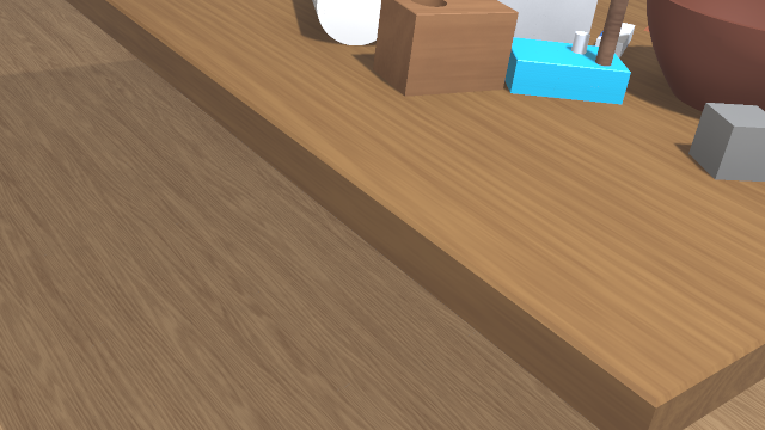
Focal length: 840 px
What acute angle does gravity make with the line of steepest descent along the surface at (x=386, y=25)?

0 degrees.

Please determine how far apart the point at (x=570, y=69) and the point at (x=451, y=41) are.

0.087 m.

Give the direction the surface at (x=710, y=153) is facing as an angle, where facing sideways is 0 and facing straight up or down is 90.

0 degrees.

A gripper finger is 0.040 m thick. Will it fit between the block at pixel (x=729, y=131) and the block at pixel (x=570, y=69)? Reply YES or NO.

YES.

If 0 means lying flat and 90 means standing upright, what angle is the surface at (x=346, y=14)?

90 degrees.

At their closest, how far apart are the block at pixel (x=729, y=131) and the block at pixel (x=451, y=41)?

0.129 m.

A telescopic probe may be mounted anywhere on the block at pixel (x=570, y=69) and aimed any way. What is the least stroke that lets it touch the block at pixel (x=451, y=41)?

0.004 m.

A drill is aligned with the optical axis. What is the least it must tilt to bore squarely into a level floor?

60 degrees.

